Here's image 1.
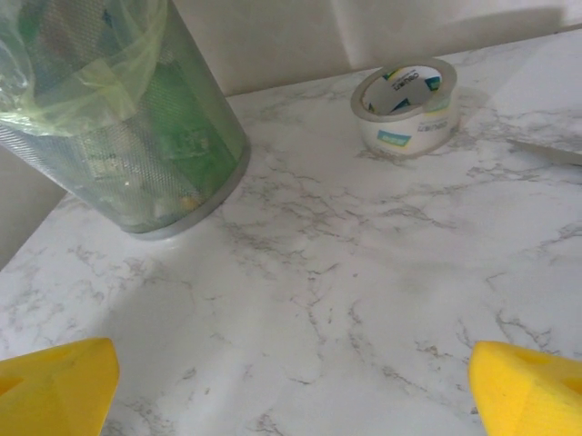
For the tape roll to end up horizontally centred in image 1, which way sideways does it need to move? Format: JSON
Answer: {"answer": "left"}
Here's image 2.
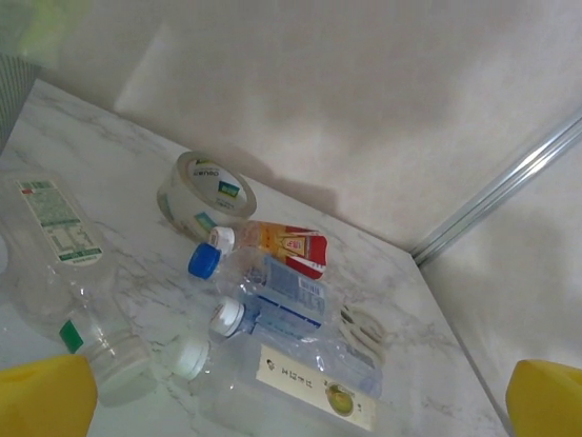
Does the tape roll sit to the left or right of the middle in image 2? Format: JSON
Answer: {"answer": "left"}
